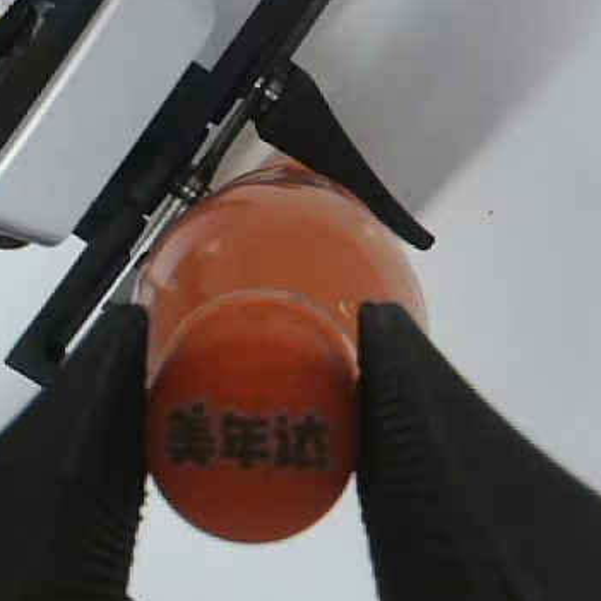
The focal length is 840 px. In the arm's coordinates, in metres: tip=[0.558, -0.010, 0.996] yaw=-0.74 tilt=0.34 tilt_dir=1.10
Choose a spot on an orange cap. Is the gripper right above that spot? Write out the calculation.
Orange cap: at (252, 432)
Spot straight below the gripper: (256, 370)
Gap right in the image ≈ 0.000 m
Gap up in the image ≈ -0.005 m
Image right, in the arm's axes = (cos(yaw), sin(yaw)) = (cos(-0.74), sin(-0.74)) = (0.738, -0.674)
Image up, in the arm's axes = (-sin(yaw), cos(yaw)) = (0.674, 0.738)
Move = gap right · image right + gap up · image up = 0.000 · (0.738, -0.674) + (-0.005) · (0.674, 0.738) = (-0.003, -0.004) m
Goal = tip + move = (0.558, -0.010) + (-0.003, -0.004) = (0.555, -0.014) m
Length of the move = √((-0.003)² + (-0.004)²) = 0.005 m
Lined up (within 0.02 m)? 0.005 < 0.02, so yes
